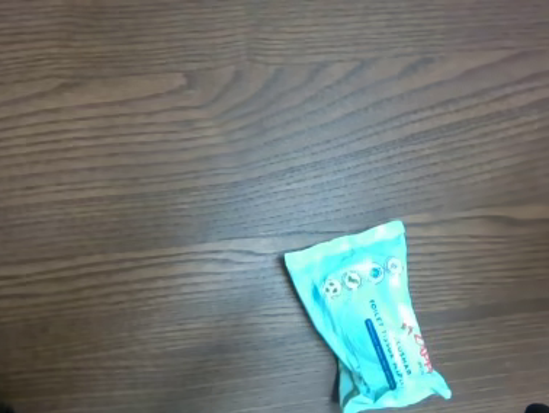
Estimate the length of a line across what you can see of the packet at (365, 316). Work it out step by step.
True size ~ 12.0 cm
Edge pixels: (342, 237), (391, 406)
Size in pixels = sqrt((391 - 342)**2 + (406 - 237)**2) = 176 px
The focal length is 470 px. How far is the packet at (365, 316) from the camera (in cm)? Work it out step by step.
Depth = focal length * true size / size in pixels = 470 * 12.0 / 176 = 32.0 cm
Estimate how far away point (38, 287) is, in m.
0.319
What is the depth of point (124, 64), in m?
0.329
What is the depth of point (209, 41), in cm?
33.7
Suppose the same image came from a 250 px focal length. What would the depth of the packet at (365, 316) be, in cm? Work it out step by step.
Depth = focal length * true size / size in pixels = 250 * 12.0 / 176 = 17.0 cm
